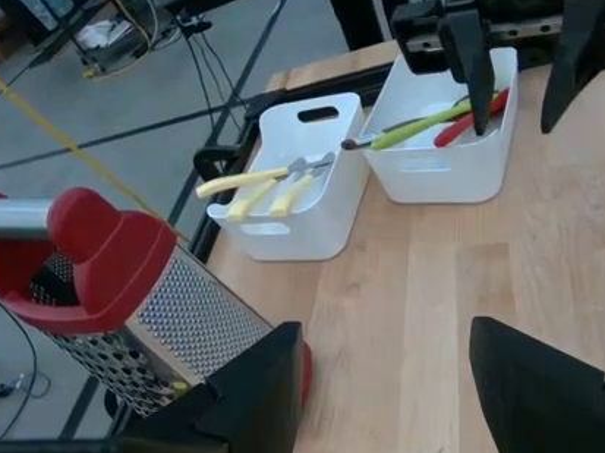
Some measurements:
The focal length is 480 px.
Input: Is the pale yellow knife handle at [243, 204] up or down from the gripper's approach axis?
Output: Down.
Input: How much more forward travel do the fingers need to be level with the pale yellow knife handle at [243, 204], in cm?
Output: Roughly 35.9 cm.
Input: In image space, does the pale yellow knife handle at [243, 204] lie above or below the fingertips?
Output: Above.
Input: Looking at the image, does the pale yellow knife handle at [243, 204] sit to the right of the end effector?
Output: No
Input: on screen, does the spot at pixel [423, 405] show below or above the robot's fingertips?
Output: Below.
